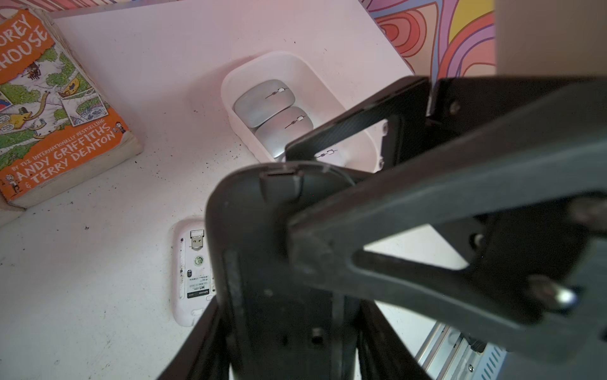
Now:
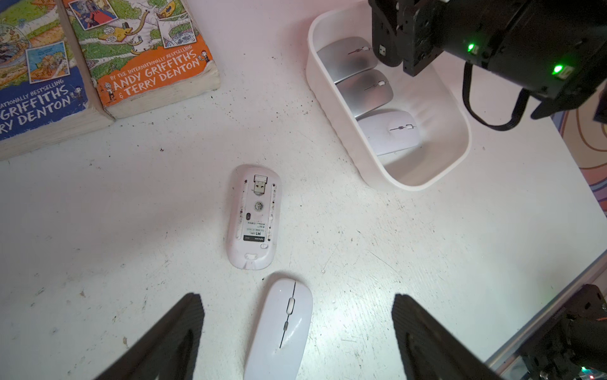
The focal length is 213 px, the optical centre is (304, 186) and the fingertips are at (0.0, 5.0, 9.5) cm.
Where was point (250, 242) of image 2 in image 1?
[195, 298]
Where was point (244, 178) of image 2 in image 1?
[180, 237]
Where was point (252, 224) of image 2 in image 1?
[194, 280]
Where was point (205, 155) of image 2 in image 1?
[137, 222]
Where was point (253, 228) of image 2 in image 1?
[195, 283]
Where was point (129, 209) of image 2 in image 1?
[56, 300]
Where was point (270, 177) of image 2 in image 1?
[206, 228]
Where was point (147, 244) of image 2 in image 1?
[83, 331]
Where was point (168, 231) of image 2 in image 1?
[106, 310]
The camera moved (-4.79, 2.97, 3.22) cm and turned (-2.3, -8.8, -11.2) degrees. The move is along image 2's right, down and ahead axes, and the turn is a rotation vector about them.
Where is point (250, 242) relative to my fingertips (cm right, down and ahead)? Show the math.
Match in image 1: (195, 298)
Lens distortion: small
Without the rotation = (195, 298) rotated by (2.3, 8.8, 11.2) degrees = (218, 262)
Disparity in x = 218 - 250 = -32 px
Pixels from centre = 218 - 304 = -86 px
Depth = (focal length * move right - pixels from centre * move ahead) / disparity = (213 * (-4.79) - (-86) * 3.22) / (-32) = (-1020.27 - (-276.92)) / (-32) = -743.35 / (-32) = 23.2 cm
Right of the camera ~ -5.9 cm
Down from the camera ~ 5.8 cm
From the fingertips = (right, down, depth) - fingertips = (-5.9, 5.8, 23.2) - (0.0, 5.0, 9.5) = (-5.9, 0.8, 13.7) cm
Is that point where the fingertips would close? no
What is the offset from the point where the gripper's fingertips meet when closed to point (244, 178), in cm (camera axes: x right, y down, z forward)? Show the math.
Match in image 1: (180, 237)
Lens distortion: small
Without the rotation = (180, 237) rotated by (2.3, 8.8, 11.2) degrees = (215, 205)
Disparity in x = 215 - 244 = -29 px
Pixels from centre = 215 - 304 = -89 px
Depth = (focal length * move right - pixels from centre * move ahead) / disparity = (213 * (-4.79) - (-89) * 3.22) / (-29) = (-1020.27 - (-286.58)) / (-29) = -733.69 / (-29) = 25.3 cm
Right of the camera ~ -7.1 cm
Down from the camera ~ -0.8 cm
From the fingertips = (right, down, depth) - fingertips = (-7.1, -0.8, 25.3) - (0.0, 5.0, 9.5) = (-7.1, -5.8, 15.8) cm
Is that point where the fingertips would close? no
